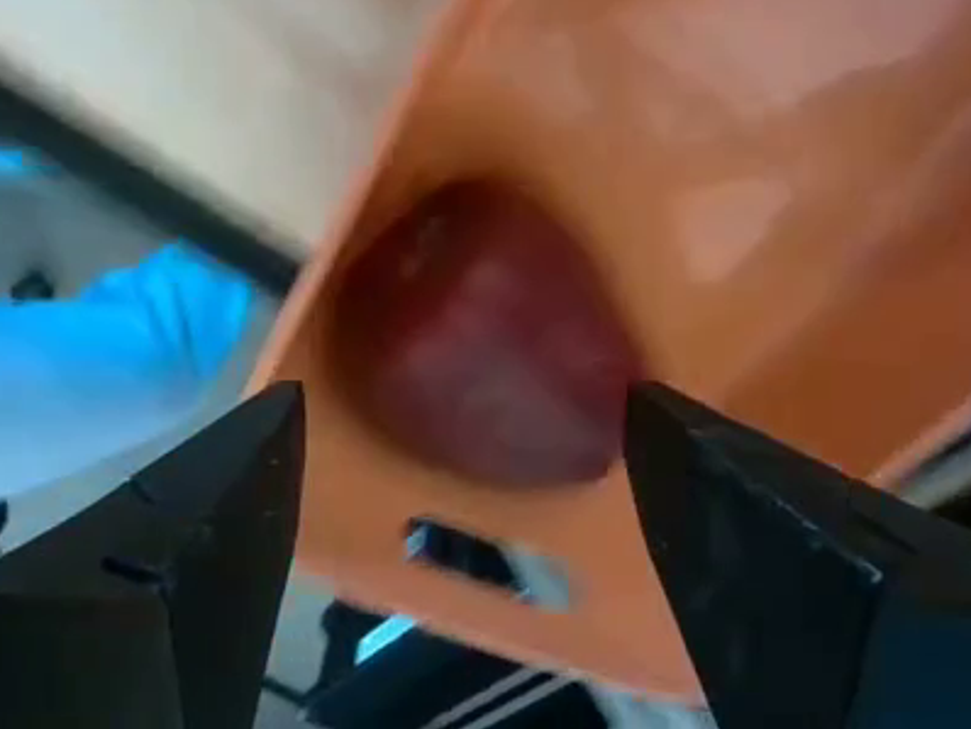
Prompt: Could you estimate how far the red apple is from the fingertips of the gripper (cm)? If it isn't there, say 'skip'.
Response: 5.8

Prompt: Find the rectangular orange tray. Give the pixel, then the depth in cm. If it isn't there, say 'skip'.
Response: (779, 123), 18.3cm

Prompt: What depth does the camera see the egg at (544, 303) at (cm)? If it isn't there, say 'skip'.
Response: skip

